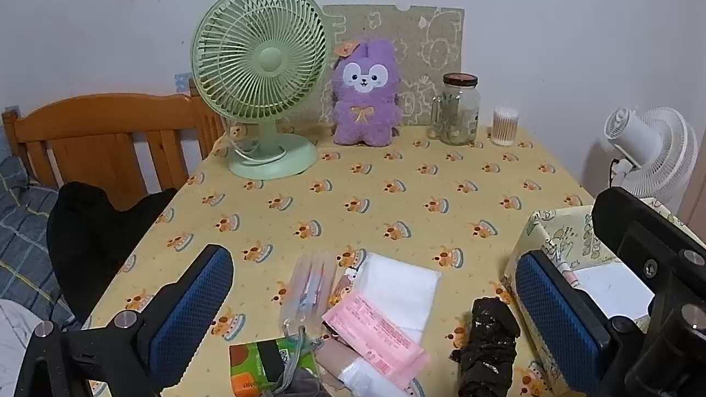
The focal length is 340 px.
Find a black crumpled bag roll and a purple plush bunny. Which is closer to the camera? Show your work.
Black crumpled bag roll: pixel (486, 355), depth ~ 23.1 cm
Purple plush bunny: pixel (366, 95), depth ~ 66.3 cm
Comparison: 23.1 < 66.3
Closer to the camera: black crumpled bag roll
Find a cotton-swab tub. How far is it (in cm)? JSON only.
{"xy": [505, 126], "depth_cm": 68.3}
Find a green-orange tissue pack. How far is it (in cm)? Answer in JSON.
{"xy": [258, 365], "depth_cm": 22.5}
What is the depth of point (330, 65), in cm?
73.5
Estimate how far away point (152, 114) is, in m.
0.72
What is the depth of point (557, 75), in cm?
77.0
